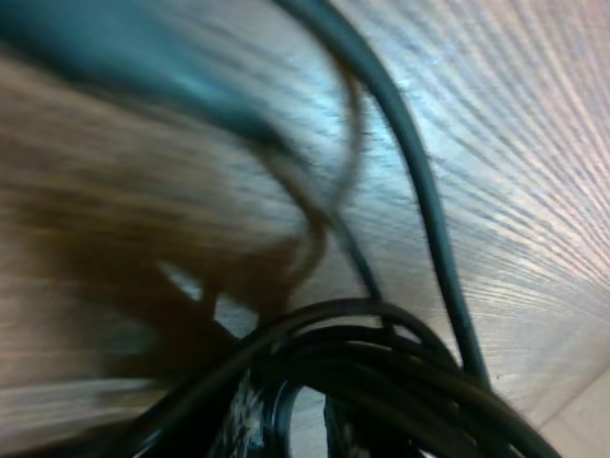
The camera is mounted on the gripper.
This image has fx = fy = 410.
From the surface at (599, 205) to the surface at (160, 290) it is 17 cm.
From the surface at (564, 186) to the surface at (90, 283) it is 14 cm.
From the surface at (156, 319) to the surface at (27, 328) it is 2 cm.
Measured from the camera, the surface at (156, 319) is 7 cm away.
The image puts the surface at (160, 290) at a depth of 7 cm.
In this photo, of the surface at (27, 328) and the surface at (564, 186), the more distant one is the surface at (564, 186).
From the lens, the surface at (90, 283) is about 6 cm away.
